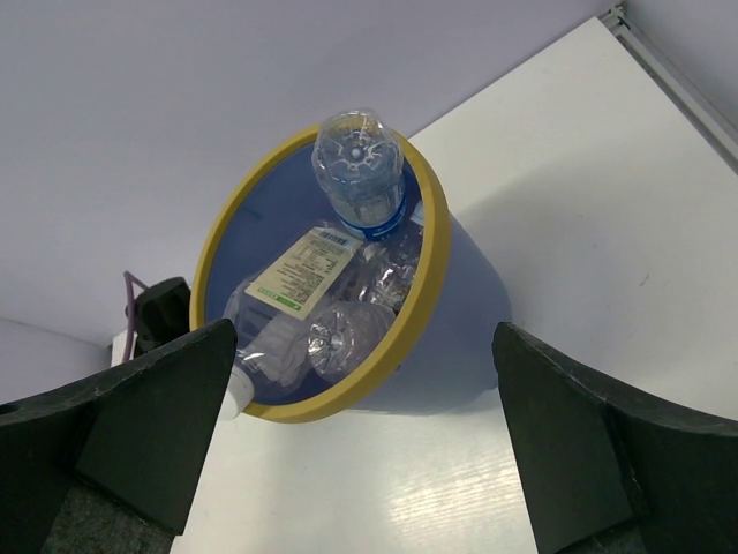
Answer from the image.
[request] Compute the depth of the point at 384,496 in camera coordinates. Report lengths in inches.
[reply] I'd estimate 21.1 inches.
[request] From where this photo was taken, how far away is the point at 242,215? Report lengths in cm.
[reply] The point at 242,215 sits about 43.4 centimetres away.
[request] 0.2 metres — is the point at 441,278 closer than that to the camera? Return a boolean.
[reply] false
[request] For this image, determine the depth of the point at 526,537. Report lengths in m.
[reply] 0.443 metres, roughly.
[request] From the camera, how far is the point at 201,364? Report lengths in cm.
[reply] The depth is 12.4 centimetres.
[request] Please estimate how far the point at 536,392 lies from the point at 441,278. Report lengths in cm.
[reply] Roughly 17.9 centimetres in a straight line.
